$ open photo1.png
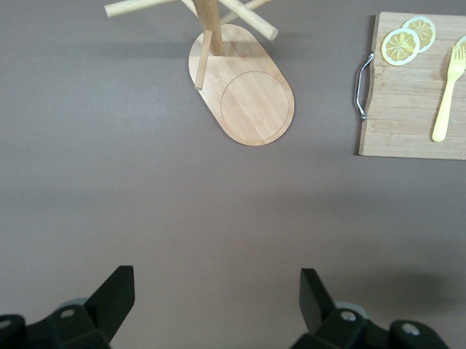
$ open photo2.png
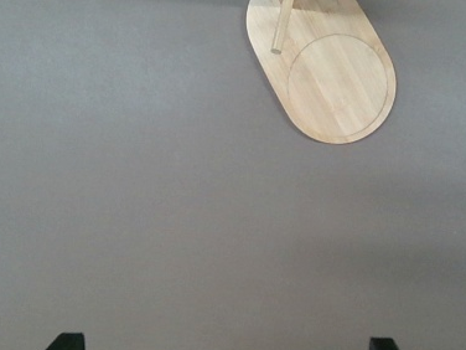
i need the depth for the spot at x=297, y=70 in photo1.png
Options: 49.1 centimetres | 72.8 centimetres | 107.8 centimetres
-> 49.1 centimetres
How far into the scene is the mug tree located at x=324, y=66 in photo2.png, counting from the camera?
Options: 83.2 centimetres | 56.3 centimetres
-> 56.3 centimetres
